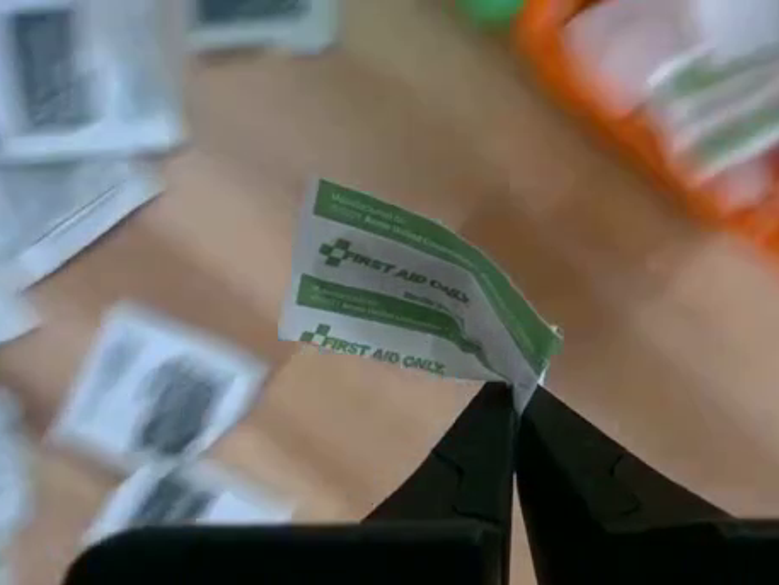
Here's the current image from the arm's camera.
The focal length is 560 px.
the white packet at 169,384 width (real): 2.1 inches.
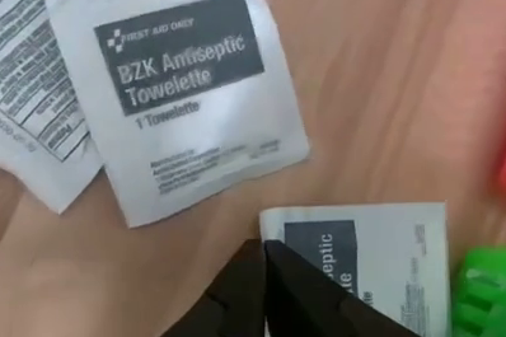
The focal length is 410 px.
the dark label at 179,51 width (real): 0.8 inches.
